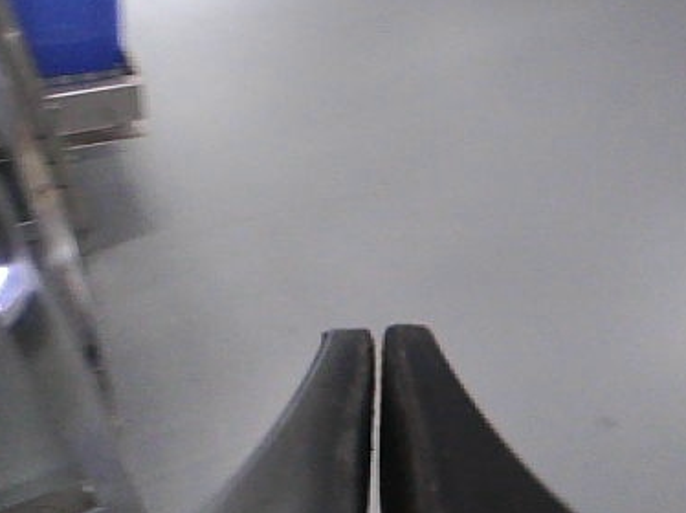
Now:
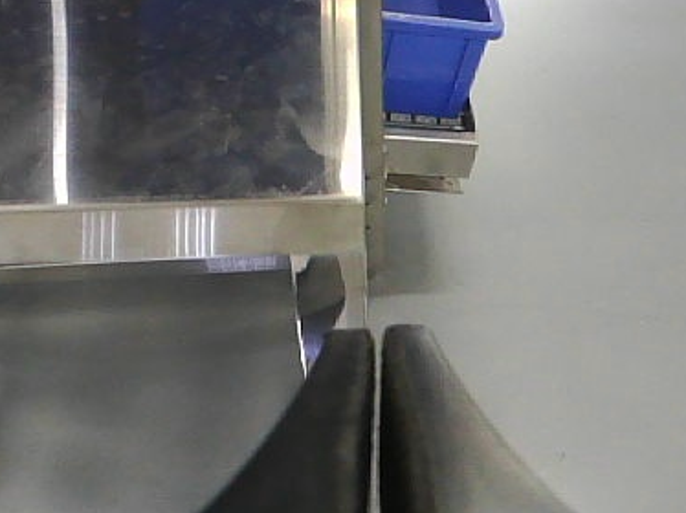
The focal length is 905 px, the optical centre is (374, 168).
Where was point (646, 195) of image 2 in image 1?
[320, 100]
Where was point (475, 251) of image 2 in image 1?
[180, 191]
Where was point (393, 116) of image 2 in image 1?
[54, 80]
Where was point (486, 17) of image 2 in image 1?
out of view
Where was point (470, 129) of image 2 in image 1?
[130, 72]
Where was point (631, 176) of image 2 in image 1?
[304, 89]
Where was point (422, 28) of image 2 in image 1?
out of view
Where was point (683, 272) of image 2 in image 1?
[364, 153]
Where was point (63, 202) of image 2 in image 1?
out of view
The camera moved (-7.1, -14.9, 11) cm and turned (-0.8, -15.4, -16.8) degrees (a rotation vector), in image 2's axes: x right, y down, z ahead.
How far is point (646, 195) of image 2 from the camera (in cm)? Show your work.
Match in image 1: (320, 100)
Lens distortion: small
Corrected for the turn = (320, 100) rotated by (0.8, 15.4, 16.8) degrees = (587, 109)
Parallax in y = 109 − 195 = -86 px
Pixels from centre = 109 − 168 = -59 px
Depth = (focal length × move down − pixels from centre × move ahead) ÷ parallax = (905 × (-14.9) − (-59) × 11) ÷ (-86) = (-13484.5 − (-649)) ÷ (-86) = -12835.5 ÷ (-86) = 149.2 cm
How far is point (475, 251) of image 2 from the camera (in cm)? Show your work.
Match in image 1: (180, 191)
Lens distortion: small
Corrected for the turn = (180, 191) rotated by (0.8, 15.4, 16.8) degrees = (426, 157)
Parallax in y = 157 − 251 = -94 px
Pixels from centre = 157 − 168 = -11 px
Depth = (focal length × move down − pixels from centre × move ahead) ÷ parallax = (905 × (-14.9) − (-11) × 11) ÷ (-94) = (-13484.5 − (-121)) ÷ (-94) = -13363.5 ÷ (-94) = 142.2 cm
